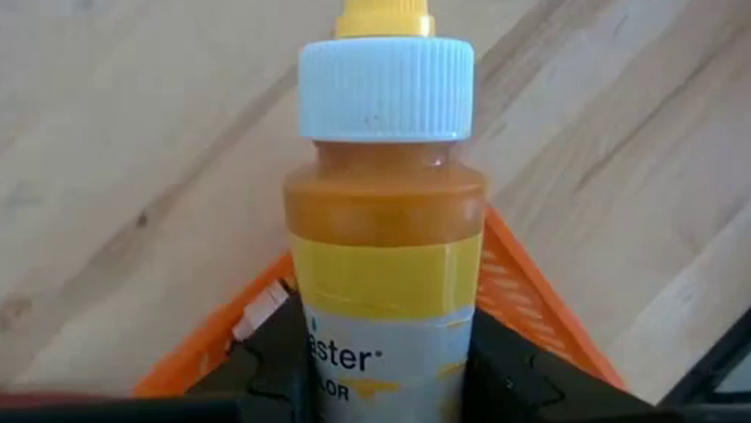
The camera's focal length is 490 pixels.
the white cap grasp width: 0.013 m
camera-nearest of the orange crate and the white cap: the white cap
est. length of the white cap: 0.025 m
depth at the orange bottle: 0.065 m
